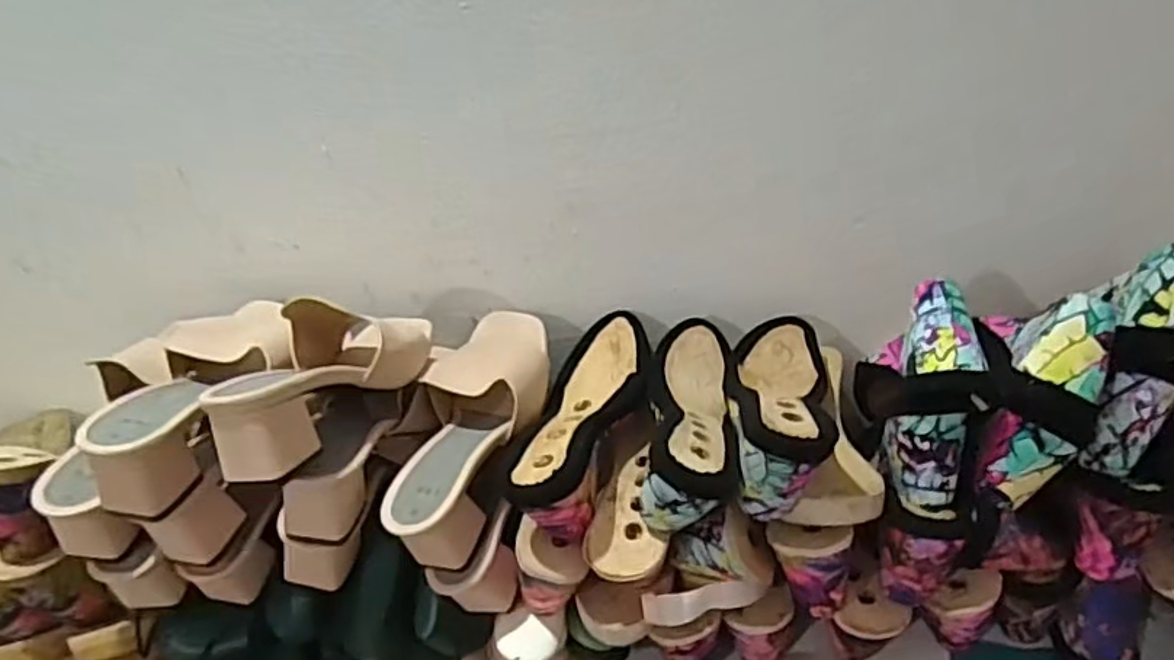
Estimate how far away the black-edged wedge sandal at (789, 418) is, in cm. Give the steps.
Endpoints: (772, 319), (792, 508)
Actual span: about 14.7 cm
Span in the image = sqrt((792 - 772)^2 + (508 - 319)^2) = 190 px
Focal length: about 810 px
Distance from the camera = focal length * actual span / span in the image = 810 * 14.7 / 190 = 62.7 cm
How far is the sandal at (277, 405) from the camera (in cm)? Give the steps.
Endpoints: (225, 478), (431, 323)
Actual span: about 19.2 cm
Span in the image = sqrt((431 - 225)^2 + (478 - 323)^2) = 258 px
Distance from the camera = focal length * actual span / span in the image = 810 * 19.2 / 258 = 60.3 cm
